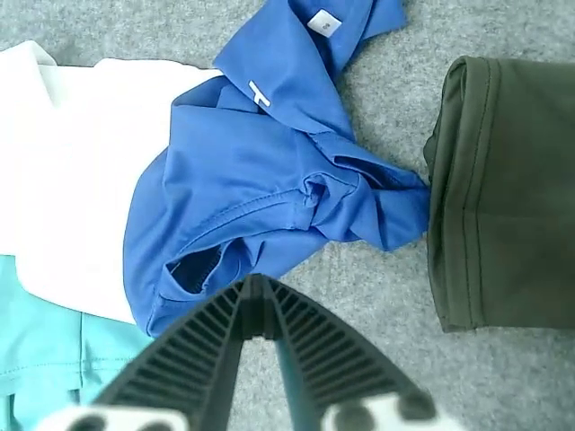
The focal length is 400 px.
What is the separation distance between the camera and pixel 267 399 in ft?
0.87

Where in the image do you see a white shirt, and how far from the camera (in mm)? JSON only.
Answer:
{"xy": [64, 171], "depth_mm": 284}

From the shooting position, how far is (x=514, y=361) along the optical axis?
23.6 centimetres

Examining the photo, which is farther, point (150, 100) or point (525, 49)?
point (150, 100)

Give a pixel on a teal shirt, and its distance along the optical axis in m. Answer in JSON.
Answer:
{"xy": [36, 360], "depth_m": 0.268}

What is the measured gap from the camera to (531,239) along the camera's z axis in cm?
23.3

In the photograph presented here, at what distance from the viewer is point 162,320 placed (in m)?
0.25

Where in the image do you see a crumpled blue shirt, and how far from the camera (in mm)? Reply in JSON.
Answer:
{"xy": [260, 180], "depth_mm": 260}

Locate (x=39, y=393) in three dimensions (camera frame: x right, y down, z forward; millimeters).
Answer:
(-165, 119, 271)

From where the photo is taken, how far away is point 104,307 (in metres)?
0.28

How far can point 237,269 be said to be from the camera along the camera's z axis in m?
0.26

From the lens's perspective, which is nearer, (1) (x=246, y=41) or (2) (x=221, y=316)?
(2) (x=221, y=316)

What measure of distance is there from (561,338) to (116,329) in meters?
0.28

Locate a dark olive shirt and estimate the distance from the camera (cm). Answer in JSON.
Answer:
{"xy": [504, 188], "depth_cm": 23.7}

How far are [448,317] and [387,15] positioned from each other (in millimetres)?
186

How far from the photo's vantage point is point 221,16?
31.1 centimetres

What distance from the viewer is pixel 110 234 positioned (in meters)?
0.28

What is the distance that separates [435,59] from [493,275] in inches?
5.65

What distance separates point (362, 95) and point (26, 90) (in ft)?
0.78

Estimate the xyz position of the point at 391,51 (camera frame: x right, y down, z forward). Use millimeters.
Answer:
(71, -112, 276)
